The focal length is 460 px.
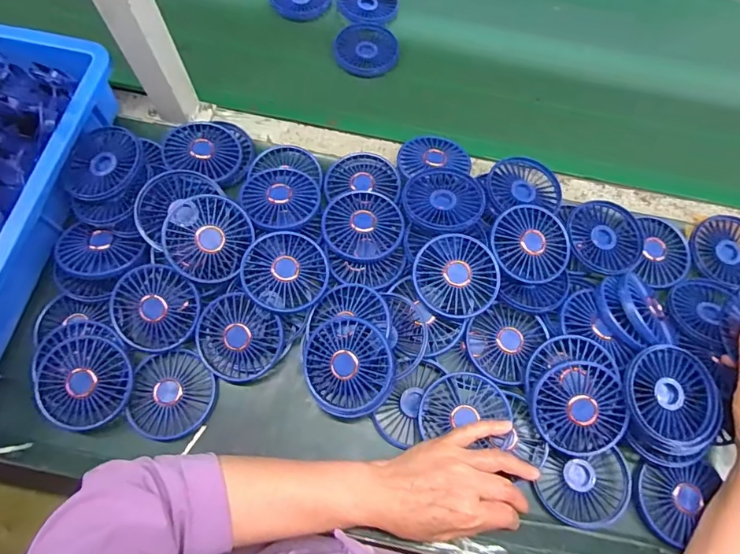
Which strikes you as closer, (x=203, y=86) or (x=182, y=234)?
(x=182, y=234)

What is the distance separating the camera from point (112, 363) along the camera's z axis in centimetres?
45.1

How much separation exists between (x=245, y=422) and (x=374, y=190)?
0.926ft

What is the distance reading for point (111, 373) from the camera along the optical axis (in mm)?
451

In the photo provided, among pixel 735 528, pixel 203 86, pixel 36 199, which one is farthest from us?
pixel 203 86

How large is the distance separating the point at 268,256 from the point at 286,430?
17.6 centimetres

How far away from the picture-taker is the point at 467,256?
476mm

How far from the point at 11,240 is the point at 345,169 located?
0.341 metres

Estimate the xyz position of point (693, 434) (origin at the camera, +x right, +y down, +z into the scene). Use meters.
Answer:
(0.299, 0.146, 0.426)

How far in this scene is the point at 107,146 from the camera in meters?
0.508

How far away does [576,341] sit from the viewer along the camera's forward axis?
45.0cm

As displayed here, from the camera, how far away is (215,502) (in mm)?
377

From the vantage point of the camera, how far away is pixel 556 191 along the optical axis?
21.19 inches

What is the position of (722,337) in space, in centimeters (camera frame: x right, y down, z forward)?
(34.8, 6.0, 45.7)

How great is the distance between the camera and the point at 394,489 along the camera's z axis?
0.403m

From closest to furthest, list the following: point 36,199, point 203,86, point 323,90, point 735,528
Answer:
point 735,528 < point 36,199 < point 203,86 < point 323,90

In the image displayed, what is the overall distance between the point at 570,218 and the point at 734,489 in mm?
293

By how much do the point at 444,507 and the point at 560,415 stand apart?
0.147 metres

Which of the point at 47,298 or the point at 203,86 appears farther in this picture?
the point at 203,86

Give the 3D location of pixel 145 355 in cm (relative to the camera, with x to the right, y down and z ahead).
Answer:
(-22.9, 8.0, 47.2)

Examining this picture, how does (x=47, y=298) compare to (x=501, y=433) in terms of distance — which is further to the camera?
(x=47, y=298)

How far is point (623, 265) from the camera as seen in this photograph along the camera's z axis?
0.506m

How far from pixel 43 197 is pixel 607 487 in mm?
627
